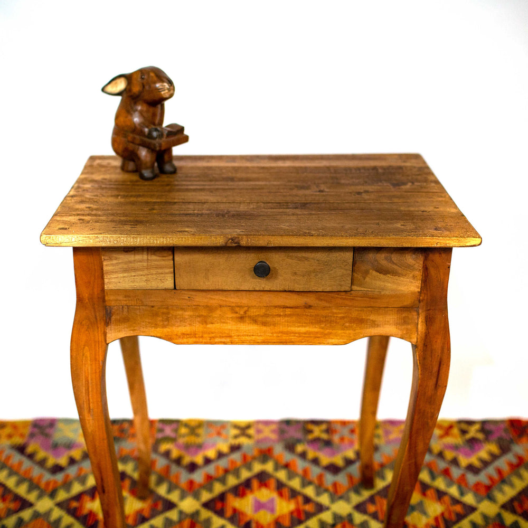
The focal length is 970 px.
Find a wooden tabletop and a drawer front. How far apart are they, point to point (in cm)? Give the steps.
Wooden tabletop: at (262, 205), depth ≈ 165.8 cm
Drawer front: at (277, 261), depth ≈ 156.7 cm
Gap across the image ≈ 9.9 cm
Depth gap = 165.8 − 156.7 = 9.1 cm
Straight-line distance = √(gap across the image² + depth gap²) = √(9.9² + 9.1²) = 13.4 cm
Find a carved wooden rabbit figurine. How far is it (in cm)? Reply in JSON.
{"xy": [144, 122], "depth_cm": 175.9}
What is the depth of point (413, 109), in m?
2.074
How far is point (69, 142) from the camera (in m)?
2.088
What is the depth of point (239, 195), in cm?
170.6
